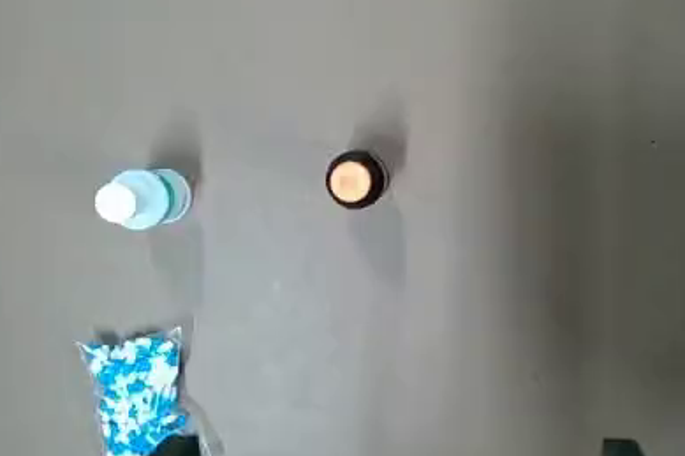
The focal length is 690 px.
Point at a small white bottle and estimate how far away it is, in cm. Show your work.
Pixel: (143, 199)
Edges: (143, 169), (143, 229)
Size in pixels = 229 - 169 = 60 px
True size ~ 4.7 cm
Distance from the camera = focal length * true size / size in pixels = 690 * 4.7 / 60 = 54.0 cm
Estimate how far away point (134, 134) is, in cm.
58.2
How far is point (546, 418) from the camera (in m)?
0.615
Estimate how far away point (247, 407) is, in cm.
60.6
